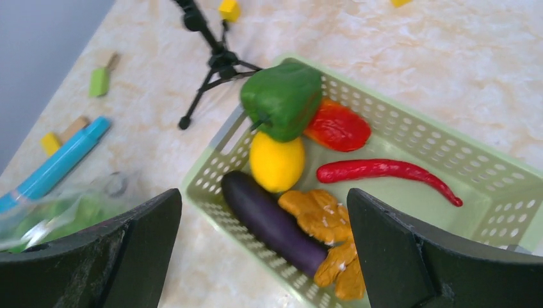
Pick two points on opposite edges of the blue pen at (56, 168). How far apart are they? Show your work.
Physical size ≈ 3.5 cm
Endpoints: (48, 159), (63, 177)
Size in the image = √((63 - 48)² + (177 - 159)²) = 23 px
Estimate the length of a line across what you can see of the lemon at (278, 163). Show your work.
Physical size ≈ 6.4 cm
Endpoints: (249, 159), (303, 167)
Size in the image = √((303 - 249)² + (167 - 159)²) = 55 px
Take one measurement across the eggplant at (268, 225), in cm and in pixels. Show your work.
Physical size ≈ 4.4 cm
Endpoints: (257, 238), (283, 210)
Size in the image = √((283 - 257)² + (238 - 210)²) = 38 px
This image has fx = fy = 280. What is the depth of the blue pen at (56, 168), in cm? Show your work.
Depth = focal length · physical size / size in the image = 280 · 3.5 / 23 = 42.6 cm
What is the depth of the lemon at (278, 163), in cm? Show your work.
Depth = focal length · physical size / size in the image = 280 · 6.4 / 55 = 32.6 cm
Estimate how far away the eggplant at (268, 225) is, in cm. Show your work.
Depth = focal length · physical size / size in the image = 280 · 4.4 / 38 = 32.4 cm
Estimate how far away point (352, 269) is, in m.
0.273
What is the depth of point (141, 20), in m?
0.526
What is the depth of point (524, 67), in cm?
33.9
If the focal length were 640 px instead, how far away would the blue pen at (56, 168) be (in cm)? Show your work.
Depth = focal length · physical size / size in the image = 640 · 3.5 / 23 = 97.4 cm
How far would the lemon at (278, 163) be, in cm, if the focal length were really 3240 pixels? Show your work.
Depth = focal length · physical size / size in the image = 3240 · 6.4 / 55 = 377.0 cm
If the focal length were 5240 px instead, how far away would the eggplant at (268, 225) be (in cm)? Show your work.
Depth = focal length · physical size / size in the image = 5240 · 4.4 / 38 = 606.7 cm
